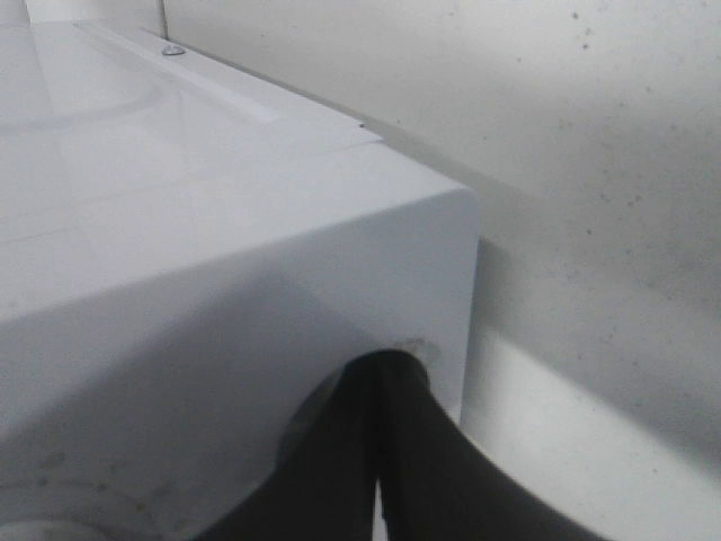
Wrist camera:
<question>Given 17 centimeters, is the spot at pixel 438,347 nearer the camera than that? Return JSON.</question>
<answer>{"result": true}</answer>
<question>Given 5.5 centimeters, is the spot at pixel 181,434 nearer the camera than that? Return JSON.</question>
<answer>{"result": false}</answer>
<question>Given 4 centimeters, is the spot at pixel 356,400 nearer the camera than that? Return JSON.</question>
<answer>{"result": false}</answer>
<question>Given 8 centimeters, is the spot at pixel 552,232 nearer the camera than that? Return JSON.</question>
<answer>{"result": false}</answer>
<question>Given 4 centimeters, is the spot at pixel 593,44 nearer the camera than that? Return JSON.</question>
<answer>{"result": false}</answer>
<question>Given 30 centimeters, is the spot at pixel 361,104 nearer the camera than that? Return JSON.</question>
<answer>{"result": true}</answer>
